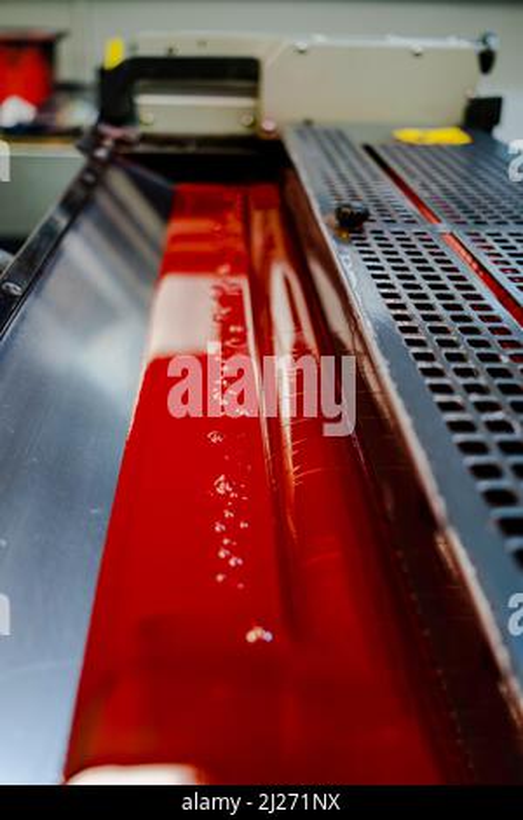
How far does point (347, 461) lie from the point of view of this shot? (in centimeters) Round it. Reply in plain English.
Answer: In this image, the depth of point (347, 461) is roughly 60 centimeters.
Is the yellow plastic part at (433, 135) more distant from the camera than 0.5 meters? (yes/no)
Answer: yes
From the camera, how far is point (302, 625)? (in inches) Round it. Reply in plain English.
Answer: The distance between the lens and point (302, 625) is 20 inches.
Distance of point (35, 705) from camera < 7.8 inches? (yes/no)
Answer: no
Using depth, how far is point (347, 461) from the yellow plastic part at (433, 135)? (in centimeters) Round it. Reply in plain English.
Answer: A string stretched from point (347, 461) to the yellow plastic part at (433, 135) would measure 50 centimeters.
